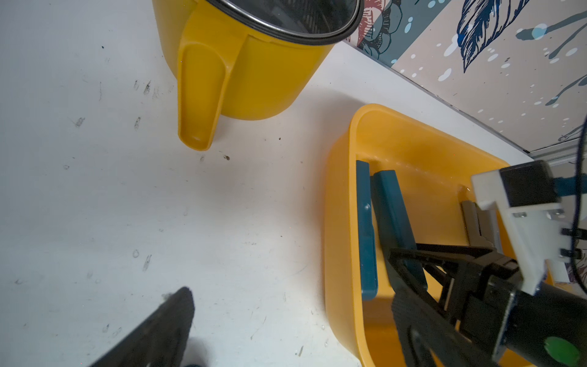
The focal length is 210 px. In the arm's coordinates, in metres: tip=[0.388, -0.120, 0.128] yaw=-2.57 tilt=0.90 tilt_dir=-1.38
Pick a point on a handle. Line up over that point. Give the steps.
Handle: pixel (215, 36)
Where the gripper would land: (239, 277)
Offset right in the picture: about -0.049 m
Offset up in the picture: about 0.122 m
Picture right, in the arm's axes = (cos(yaw), sin(yaw)) = (cos(-2.57), sin(-2.57)) = (-0.841, -0.541)
Picture up, in the arm's axes = (-sin(yaw), cos(yaw)) = (0.541, -0.841)
Move = offset right * picture right + offset up * picture up = -0.049 * (-0.841, -0.541) + 0.122 * (0.541, -0.841) = (0.107, -0.076) m
Goal = tip + move = (0.388, -0.120) + (0.107, -0.076) = (0.495, -0.196) m
Length of the move = sqrt(0.107^2 + (-0.076)^2) = 0.131 m
Lined up before moving (within 0.02 m)? 0.131 >= 0.02, so no
